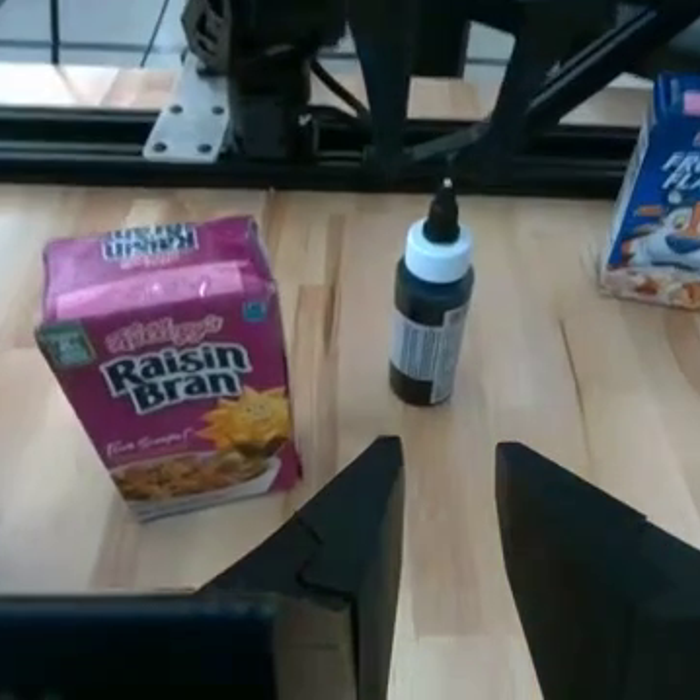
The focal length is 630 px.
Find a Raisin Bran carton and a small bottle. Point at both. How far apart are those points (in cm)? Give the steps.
Raisin Bran carton: at (160, 332), depth ≈ 19.8 cm
Small bottle: at (433, 268), depth ≈ 26.1 cm
Gap in the image plane ≈ 9.4 cm
Depth gap = 26.1 - 19.8 = 6.3 cm
Straight-line distance = sqrt(gap in the image plane^2 + depth gap^2) = sqrt(9.4^2 + 6.3^2) = 11.3 cm
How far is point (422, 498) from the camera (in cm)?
28.7
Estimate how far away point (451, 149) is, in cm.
42.6
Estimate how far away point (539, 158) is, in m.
0.457
